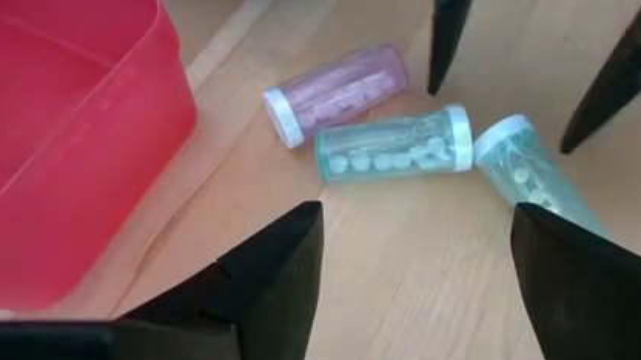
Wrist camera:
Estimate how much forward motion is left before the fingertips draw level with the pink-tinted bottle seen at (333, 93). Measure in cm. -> 11.6
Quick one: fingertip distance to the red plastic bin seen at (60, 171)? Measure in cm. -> 12.3
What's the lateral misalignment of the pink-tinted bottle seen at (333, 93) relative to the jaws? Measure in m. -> 0.027 to the left
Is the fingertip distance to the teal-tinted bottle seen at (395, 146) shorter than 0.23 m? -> yes
